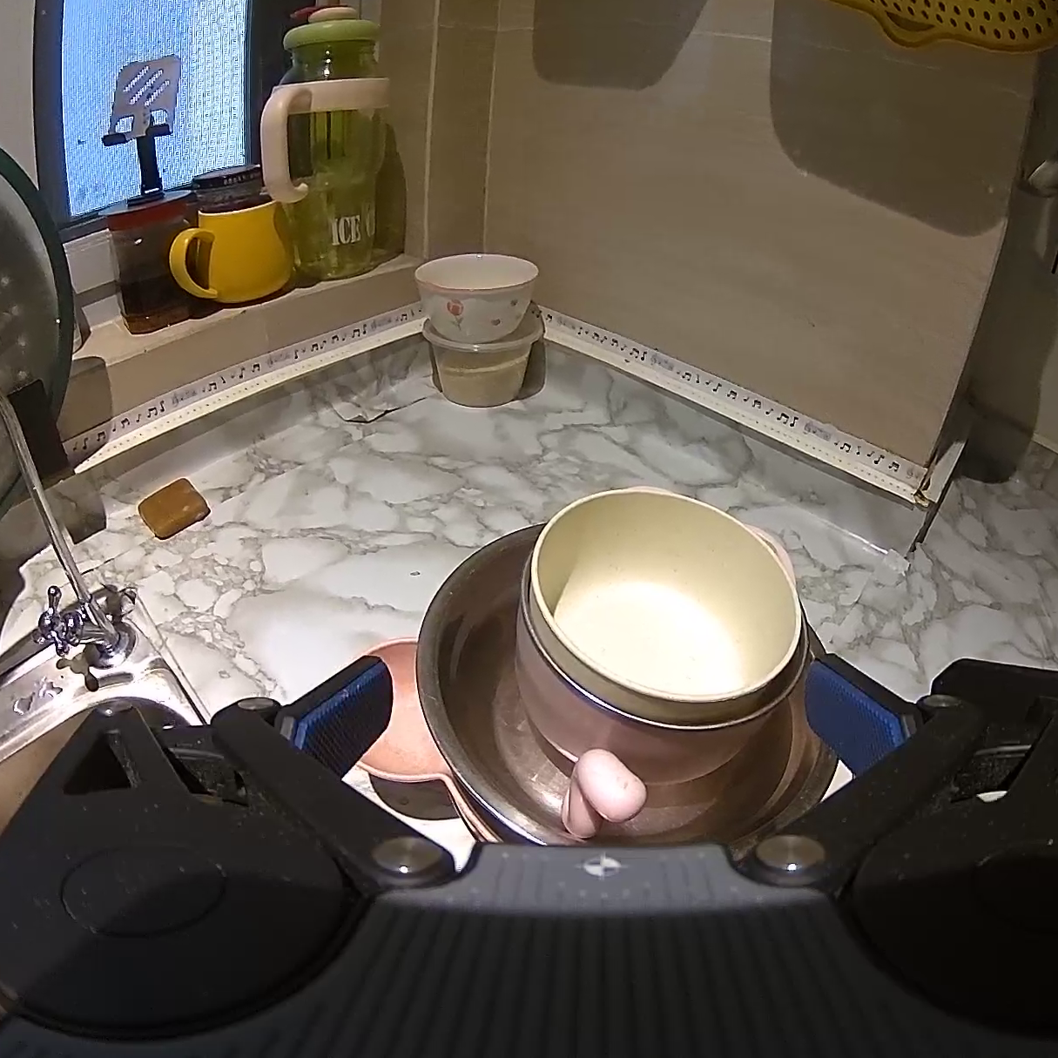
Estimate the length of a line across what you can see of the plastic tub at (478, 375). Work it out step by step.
Real span: about 9.1 cm
Edge pixels: (434, 366), (529, 356)
Span in pixels = sqrt((529 - 434)^2 + (366 - 356)^2) = 96 px
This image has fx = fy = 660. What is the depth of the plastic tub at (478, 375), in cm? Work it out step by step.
Depth = focal length * real span / span in pixels = 660 * 9.1 / 96 = 62.6 cm
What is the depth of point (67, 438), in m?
0.378
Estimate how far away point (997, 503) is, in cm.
57.1
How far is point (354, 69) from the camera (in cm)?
44.4
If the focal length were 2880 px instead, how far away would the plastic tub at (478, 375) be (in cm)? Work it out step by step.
Depth = focal length * real span / span in pixels = 2880 * 9.1 / 96 = 273.0 cm
